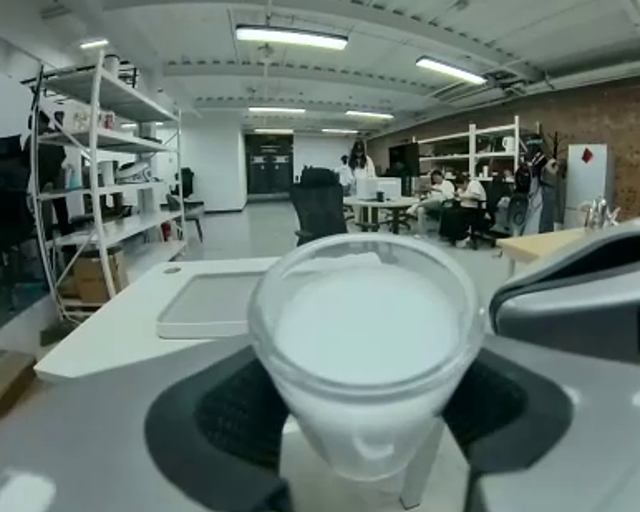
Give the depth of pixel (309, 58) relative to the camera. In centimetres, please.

I'd say 297.1 centimetres.

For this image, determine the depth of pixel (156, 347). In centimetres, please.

42.5 centimetres or so.

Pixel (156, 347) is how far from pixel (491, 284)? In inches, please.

Estimated: 95.6 inches.

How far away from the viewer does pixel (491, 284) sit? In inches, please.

Its depth is about 78.2 inches.

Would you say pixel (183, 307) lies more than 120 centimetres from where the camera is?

no

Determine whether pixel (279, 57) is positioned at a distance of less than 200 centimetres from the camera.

no

